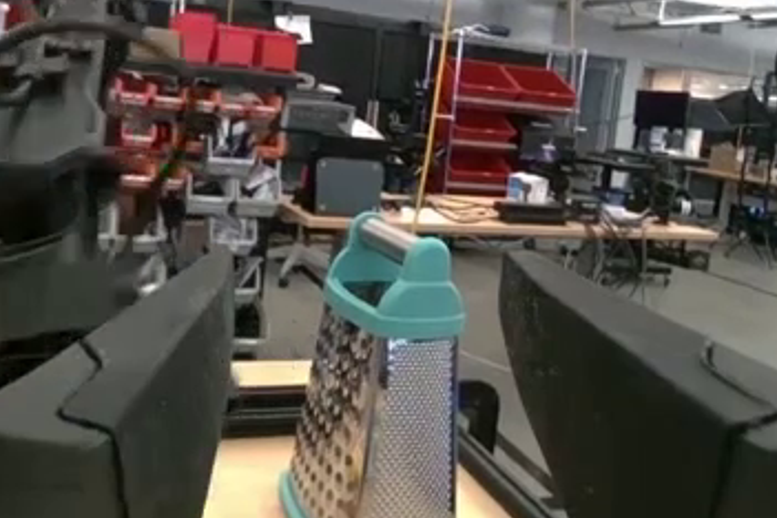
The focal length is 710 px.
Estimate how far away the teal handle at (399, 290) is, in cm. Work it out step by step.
Real span ≈ 7.3 cm
Edge pixels: (380, 335), (421, 239)
Span in pixels = √((421 − 380)² + (335 − 239)²) = 104 px
Distance from the camera = focal length × real span / span in pixels = 710 × 7.3 / 104 = 49.8 cm
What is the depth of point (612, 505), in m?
0.07
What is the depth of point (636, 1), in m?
5.66
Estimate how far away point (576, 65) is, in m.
5.71
